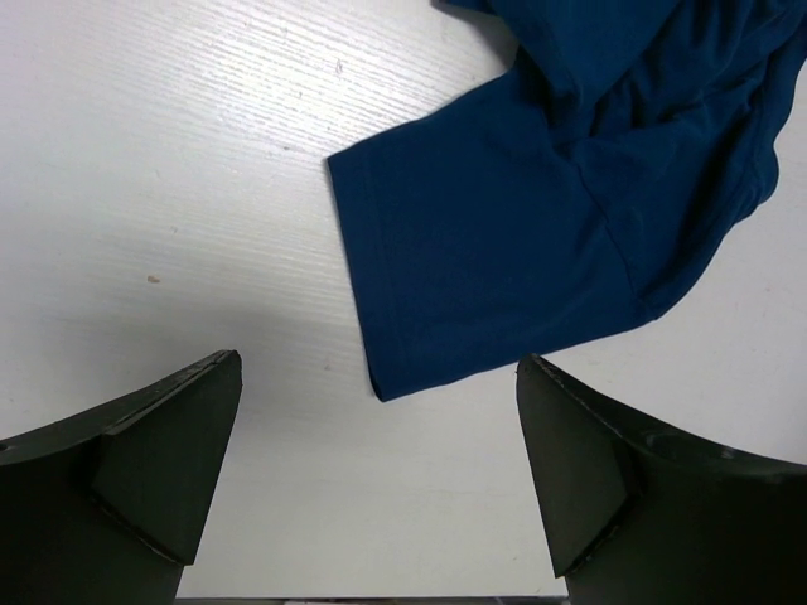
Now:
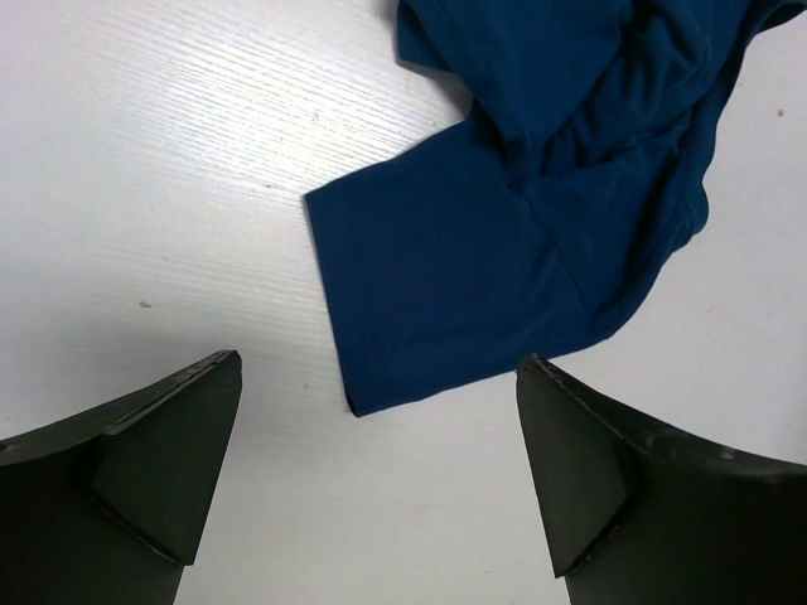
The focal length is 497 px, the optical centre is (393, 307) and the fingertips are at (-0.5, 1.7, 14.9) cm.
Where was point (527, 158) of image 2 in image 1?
[578, 116]
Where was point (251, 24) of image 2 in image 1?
out of view
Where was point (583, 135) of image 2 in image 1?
[642, 90]
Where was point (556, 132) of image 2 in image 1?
[612, 87]
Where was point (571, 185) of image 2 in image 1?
[626, 148]
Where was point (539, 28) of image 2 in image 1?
out of view
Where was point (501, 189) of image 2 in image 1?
[546, 152]
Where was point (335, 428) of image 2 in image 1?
[357, 412]
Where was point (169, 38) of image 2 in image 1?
out of view
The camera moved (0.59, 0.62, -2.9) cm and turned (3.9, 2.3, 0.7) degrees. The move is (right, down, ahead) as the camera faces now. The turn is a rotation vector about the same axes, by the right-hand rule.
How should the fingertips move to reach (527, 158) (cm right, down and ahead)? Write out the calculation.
Same point in image 1: (578, 116)
Lens distortion: small
Corrected for the turn = (578, 116) rotated by (-3.9, -2.3, -0.7) degrees = (550, 154)
Shift in x = 550 − 527 = 23 px
Pixels from centre = 550 − 393 = 157 px
Depth = (focal length × move right − pixels from centre × move ahead) ÷ shift = (497 × 0.59 − 157 × (-2.9)) ÷ 23 = (293.23 − (-455.3)) ÷ 23 = 748.53 ÷ 23 = 32.5 cm
Right of the camera = (x − centre x) × depth ÷ focal length = (527 − 393) × 32.5 ÷ 497 = 8.8 cm
Down from the camera = (y − centre y) × depth ÷ focal length = (158 − 307) × 32.5 ÷ 497 = -9.7 cm
Offset = (right, down, depth) − fingertips = (8.8, -9.7, 32.5) − (-0.5, 1.7, 14.9) = (9.3, -11.4, 17.6) cm
Between the fingers? no
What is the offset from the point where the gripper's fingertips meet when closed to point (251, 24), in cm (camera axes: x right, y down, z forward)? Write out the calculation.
Same point in image 1: out of view, so can't triangulate
Depth by eye ≈ 28.2 cm
Right of the camera ≈ -8.2 cm
Down from the camera ≈ -16.3 cm
Offset = (right, down, depth) − fingertips = (-8.2, -16.3, 28.2) − (-0.5, 1.7, 14.9) = (-7.7, -18.0, 13.3) cm
Between the fingers? no
